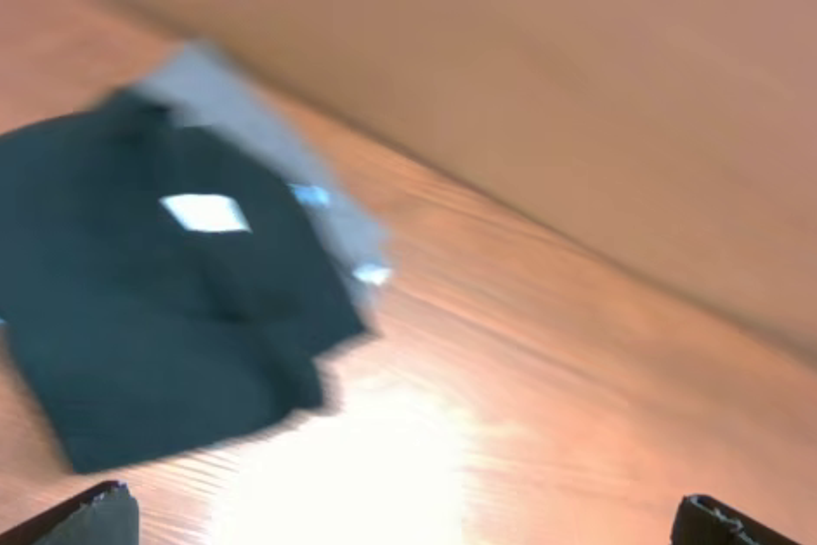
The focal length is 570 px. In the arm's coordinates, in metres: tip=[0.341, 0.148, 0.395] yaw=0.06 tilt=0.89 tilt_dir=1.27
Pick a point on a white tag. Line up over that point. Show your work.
White tag: at (207, 214)
Going straight down, the gripper lands at: (199, 520)
Gap right in the image ≈ -0.032 m
Gap up in the image ≈ 0.177 m
Image right, in the arm's axes = (cos(yaw), sin(yaw)) = (cos(0.06), sin(0.06)) = (0.998, 0.060)
Image up, in the arm's axes = (-sin(yaw), cos(yaw)) = (-0.060, 0.998)
Move = gap right × image right + gap up × image up = -0.032 × (0.998, 0.060) + 0.177 × (-0.060, 0.998) = (-0.043, 0.175) m
Target = tip + move = (0.341, 0.148) + (-0.043, 0.175) = (0.298, 0.323) m
Length of the move = √((-0.043)² + 0.175²) = 0.180 m
Lined up before the move (within 0.02 m)? 0.180 ≥ 0.02, so no
